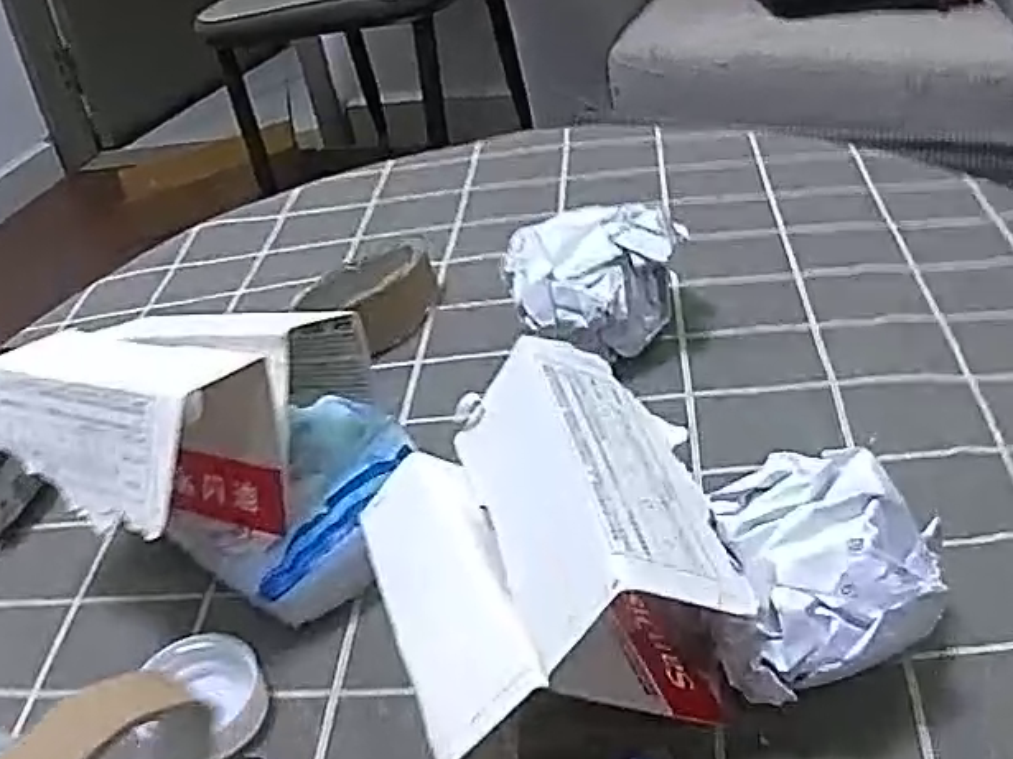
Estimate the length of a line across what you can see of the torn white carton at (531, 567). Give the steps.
Actual size ≈ 6.6 cm
Opposite edges: (390, 625), (703, 498)
Apparent size = sqrt((703 - 390)^2 + (625 - 498)^2) = 338 px
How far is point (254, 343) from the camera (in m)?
0.225
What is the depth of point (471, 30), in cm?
171.3
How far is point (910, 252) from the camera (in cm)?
31.2
